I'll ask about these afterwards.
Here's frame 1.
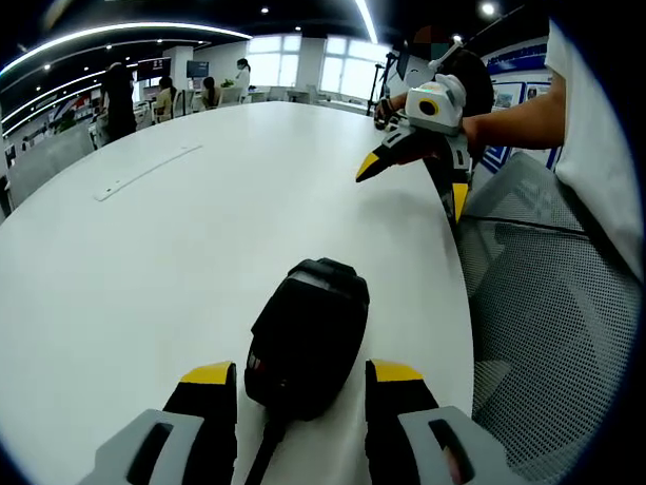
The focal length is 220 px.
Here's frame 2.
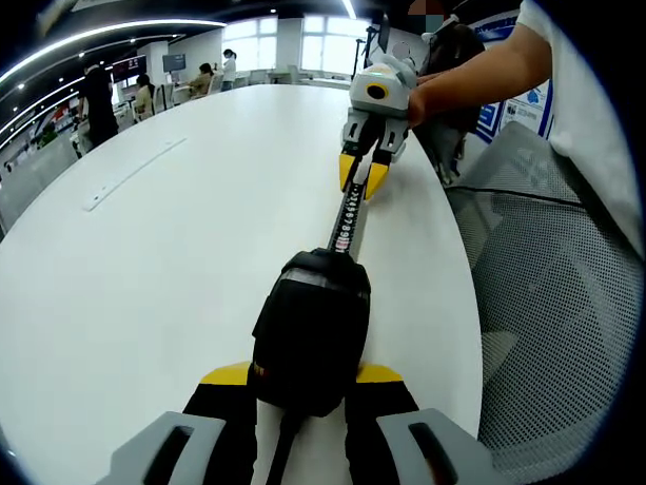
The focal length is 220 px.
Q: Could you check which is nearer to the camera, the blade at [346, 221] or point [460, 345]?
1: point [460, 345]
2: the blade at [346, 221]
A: 1: point [460, 345]
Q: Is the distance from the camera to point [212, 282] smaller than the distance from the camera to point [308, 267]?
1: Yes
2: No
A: 2: No
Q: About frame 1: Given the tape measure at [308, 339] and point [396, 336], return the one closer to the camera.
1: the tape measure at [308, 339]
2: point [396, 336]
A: 1: the tape measure at [308, 339]
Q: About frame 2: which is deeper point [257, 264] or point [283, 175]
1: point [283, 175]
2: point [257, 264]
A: 1: point [283, 175]
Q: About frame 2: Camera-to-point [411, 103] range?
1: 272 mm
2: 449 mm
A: 1: 272 mm
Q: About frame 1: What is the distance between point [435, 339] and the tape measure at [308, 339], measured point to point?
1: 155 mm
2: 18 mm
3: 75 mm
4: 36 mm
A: 1: 155 mm
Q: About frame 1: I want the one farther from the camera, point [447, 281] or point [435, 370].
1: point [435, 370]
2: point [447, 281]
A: 2: point [447, 281]
